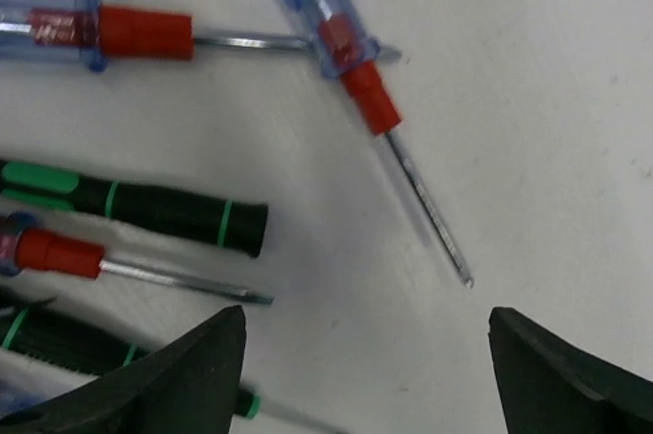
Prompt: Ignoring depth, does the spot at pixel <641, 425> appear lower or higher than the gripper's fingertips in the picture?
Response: lower

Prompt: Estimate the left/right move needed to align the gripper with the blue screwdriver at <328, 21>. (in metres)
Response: 0.011 to the left

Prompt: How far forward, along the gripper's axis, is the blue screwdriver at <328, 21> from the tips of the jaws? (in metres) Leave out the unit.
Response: 0.072

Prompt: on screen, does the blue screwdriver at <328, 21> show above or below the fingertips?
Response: above

